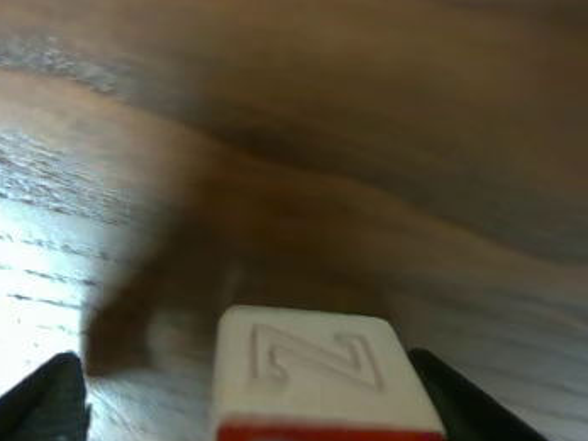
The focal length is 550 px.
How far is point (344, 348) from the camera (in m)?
0.085
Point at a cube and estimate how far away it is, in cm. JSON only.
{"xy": [327, 424], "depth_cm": 6.9}
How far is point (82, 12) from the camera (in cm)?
8.6
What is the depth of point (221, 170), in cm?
9.2
